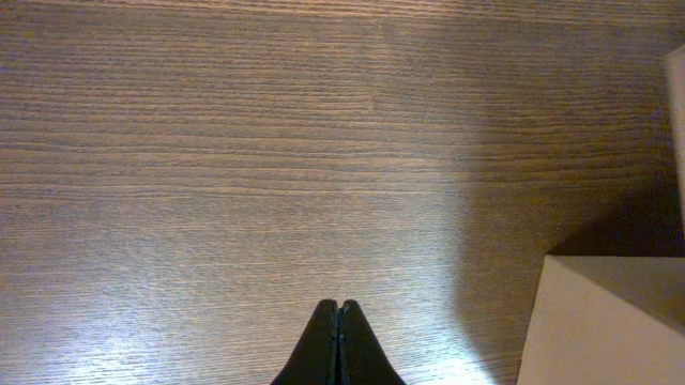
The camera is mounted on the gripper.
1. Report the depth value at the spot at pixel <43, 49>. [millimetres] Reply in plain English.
183 mm or so.
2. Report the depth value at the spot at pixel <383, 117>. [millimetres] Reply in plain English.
214 mm or so.
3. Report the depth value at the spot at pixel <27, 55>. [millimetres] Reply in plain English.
183 mm or so.
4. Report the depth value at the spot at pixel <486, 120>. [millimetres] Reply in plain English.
222 mm or so.
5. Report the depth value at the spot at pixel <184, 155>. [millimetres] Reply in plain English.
205 mm or so.
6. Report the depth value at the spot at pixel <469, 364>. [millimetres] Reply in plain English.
266 mm or so.
